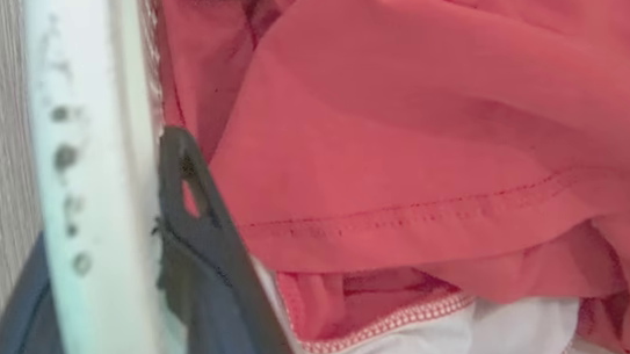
Question: What distance is pixel [514, 265] from the camera at?
Answer: 186 mm

Question: Could you tell me how far apart pixel [311, 248] and pixel [389, 253] really are?
Answer: 21 mm

Question: Please tell me whether pixel [584, 326] or pixel [577, 202] is farther from the camera.
Answer: Pixel [584, 326]

Question: How far is pixel [527, 103] from pixel [393, 265]?
Answer: 54 mm

Question: Judge whether pixel [527, 103] lies more than 60 mm away from the camera.
Answer: Yes

Question: How far is pixel [311, 248] from me, looking through this camera?
Answer: 167 mm

